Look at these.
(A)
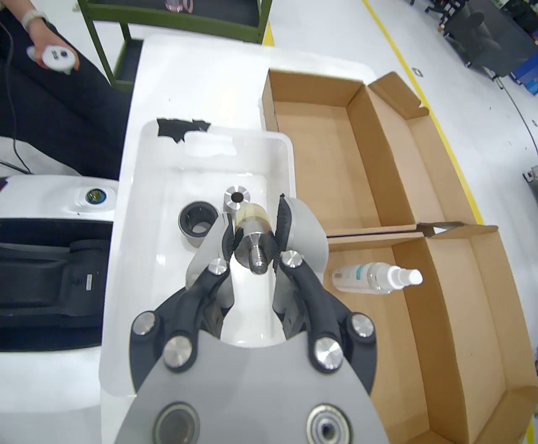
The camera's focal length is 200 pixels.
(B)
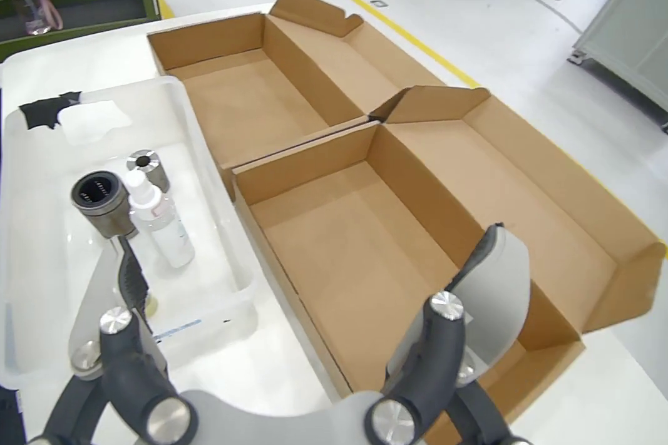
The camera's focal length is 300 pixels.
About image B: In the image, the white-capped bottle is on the left.
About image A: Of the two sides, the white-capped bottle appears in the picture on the right.
